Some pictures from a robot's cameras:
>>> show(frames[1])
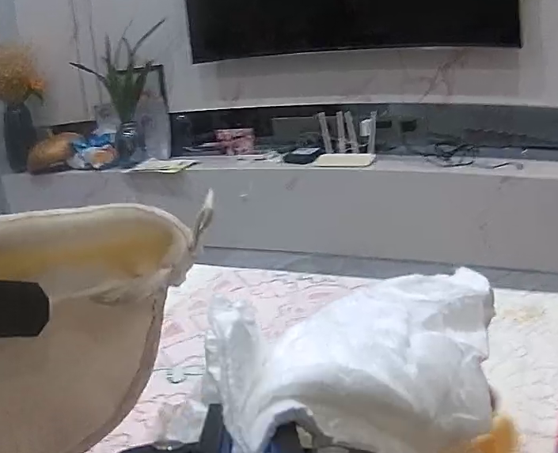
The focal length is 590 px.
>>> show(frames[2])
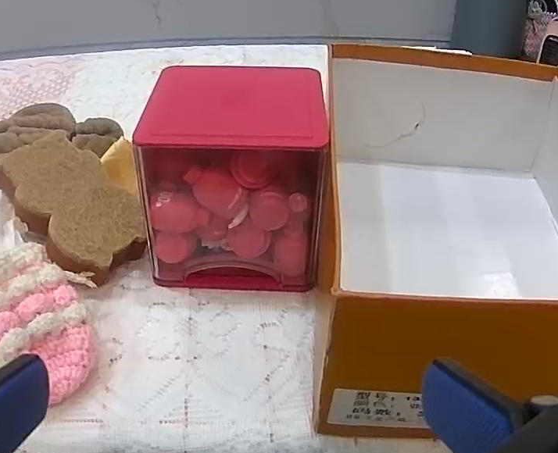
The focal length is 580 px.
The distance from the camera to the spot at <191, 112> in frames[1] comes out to 231 cm.
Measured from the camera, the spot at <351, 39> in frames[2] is 185 cm away.
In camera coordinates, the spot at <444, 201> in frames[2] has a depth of 48 cm.
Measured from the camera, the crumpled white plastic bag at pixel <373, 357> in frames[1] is 12 cm away.
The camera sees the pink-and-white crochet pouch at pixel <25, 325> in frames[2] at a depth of 31 cm.
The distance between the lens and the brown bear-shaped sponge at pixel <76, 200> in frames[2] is 39 cm.
